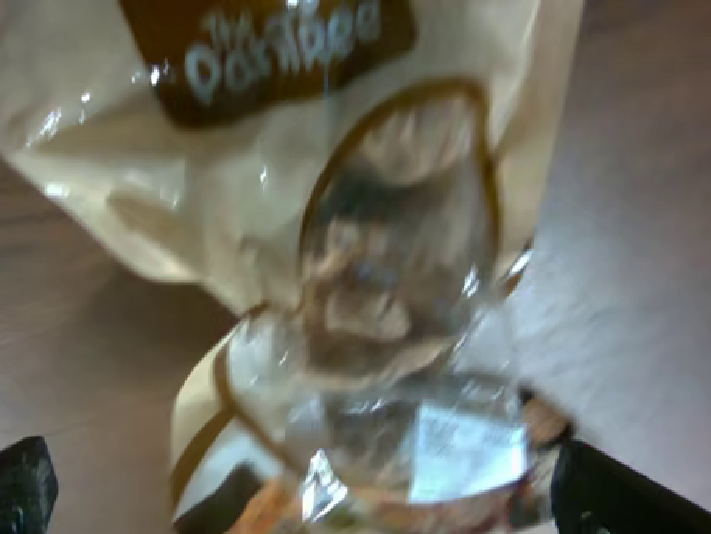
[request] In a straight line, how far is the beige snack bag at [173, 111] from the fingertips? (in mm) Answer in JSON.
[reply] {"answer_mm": 83}
